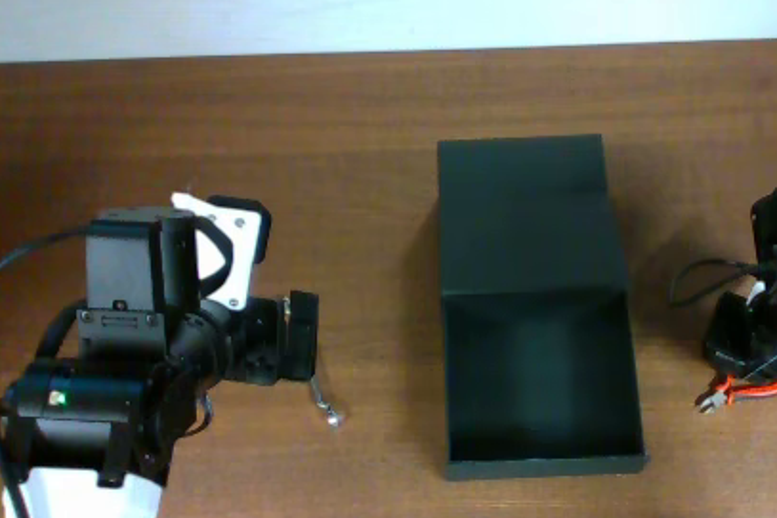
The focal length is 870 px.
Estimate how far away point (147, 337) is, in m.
0.497
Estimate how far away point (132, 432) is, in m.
0.441
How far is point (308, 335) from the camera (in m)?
0.638
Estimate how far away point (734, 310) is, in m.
0.864
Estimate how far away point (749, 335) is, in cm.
82.1
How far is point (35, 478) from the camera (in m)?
0.434
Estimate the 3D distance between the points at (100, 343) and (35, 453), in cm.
8.2
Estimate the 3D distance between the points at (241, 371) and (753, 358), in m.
0.484
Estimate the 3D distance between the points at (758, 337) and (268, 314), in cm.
45.2
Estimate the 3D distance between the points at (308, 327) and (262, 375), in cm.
4.7
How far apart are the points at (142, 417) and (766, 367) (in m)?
0.599
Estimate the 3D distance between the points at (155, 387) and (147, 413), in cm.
1.6
